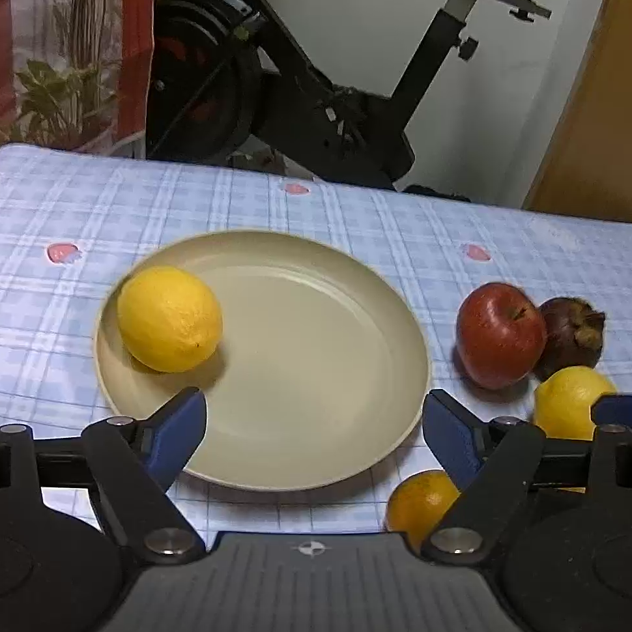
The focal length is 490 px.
If the camera pans steadily, which direction, left or right, keeps the yellow lemon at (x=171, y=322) in view the longest? Answer: left
Excluding the object nearer the right edge of the view, which one remains, the yellow lemon or the red apple? Answer: the yellow lemon
Would a small pan to the right move the red apple closer to the edge of the picture? Answer: no
